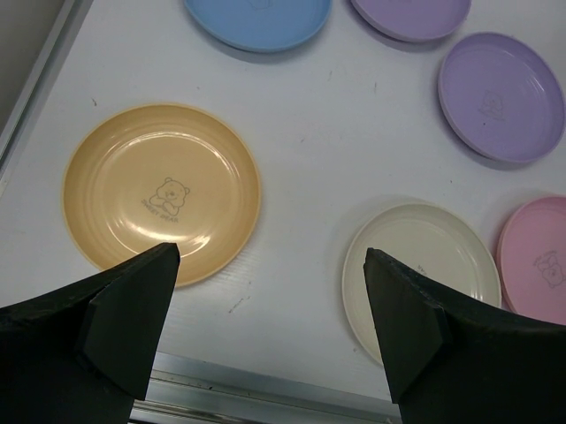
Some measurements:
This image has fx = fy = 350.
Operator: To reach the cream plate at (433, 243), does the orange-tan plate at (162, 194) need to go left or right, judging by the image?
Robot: right
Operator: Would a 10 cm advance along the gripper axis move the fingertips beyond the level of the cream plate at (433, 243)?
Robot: no
